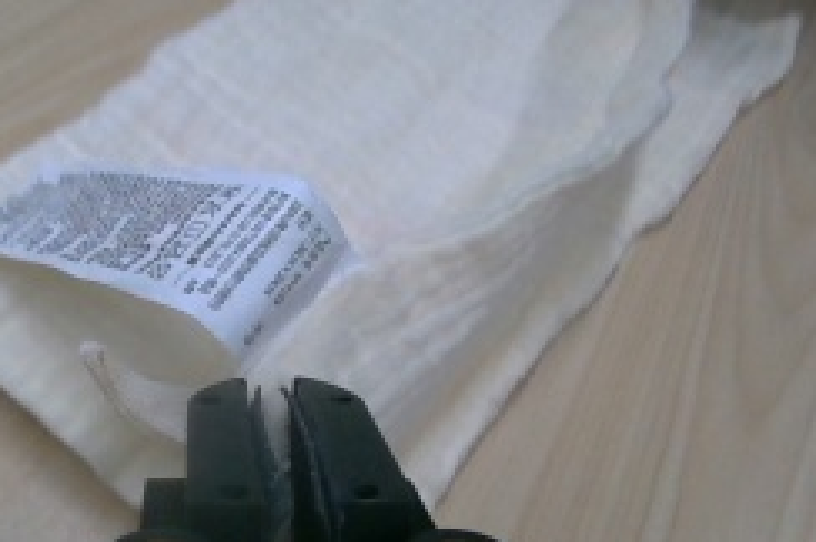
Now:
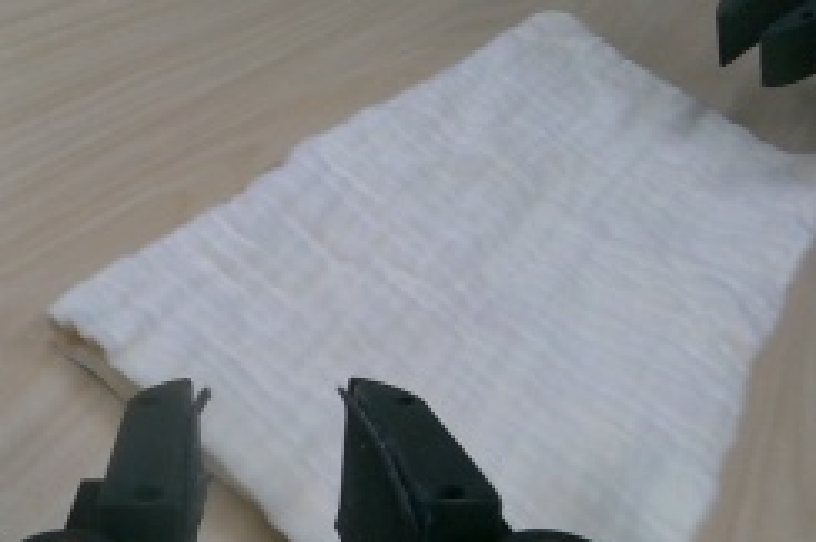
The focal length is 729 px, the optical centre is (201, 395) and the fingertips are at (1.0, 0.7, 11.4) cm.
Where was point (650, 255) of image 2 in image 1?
[568, 133]
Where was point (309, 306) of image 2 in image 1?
[165, 229]
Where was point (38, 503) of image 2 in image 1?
out of view
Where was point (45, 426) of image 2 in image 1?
out of view
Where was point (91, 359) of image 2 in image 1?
out of view
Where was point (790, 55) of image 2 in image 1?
out of view
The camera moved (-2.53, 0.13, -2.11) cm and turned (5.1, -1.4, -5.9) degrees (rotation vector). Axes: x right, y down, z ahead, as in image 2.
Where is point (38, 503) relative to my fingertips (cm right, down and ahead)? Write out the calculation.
In image 1: out of view, so can't triangulate
Depth by eye ≈ 15.4 cm
Right of the camera = (x - centre x) × depth / focal length = (38 - 201) × 15.4 / 729 = -3.4 cm
Down from the camera = (y - centre y) × depth / focal length = (503 - 395) × 15.4 / 729 = 2.3 cm
Offset = (right, down, depth) - fingertips = (-3.4, 2.3, 15.4) - (1.0, 0.7, 11.4) = (-4.4, 1.6, 4.0) cm
Is that point where the fingertips would close? no
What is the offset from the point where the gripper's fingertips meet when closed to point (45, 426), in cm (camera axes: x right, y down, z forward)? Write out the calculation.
In image 1: out of view, so can't triangulate
Depth by eye ≈ 16.6 cm
Right of the camera = (x - centre x) × depth / focal length = (45 - 201) × 16.6 / 729 = -3.6 cm
Down from the camera = (y - centre y) × depth / focal length = (426 - 395) × 16.6 / 729 = 0.7 cm
Offset = (right, down, depth) - fingertips = (-3.6, 0.7, 16.6) - (1.0, 0.7, 11.4) = (-4.6, 0.0, 5.2) cm
Is that point where the fingertips would close? no
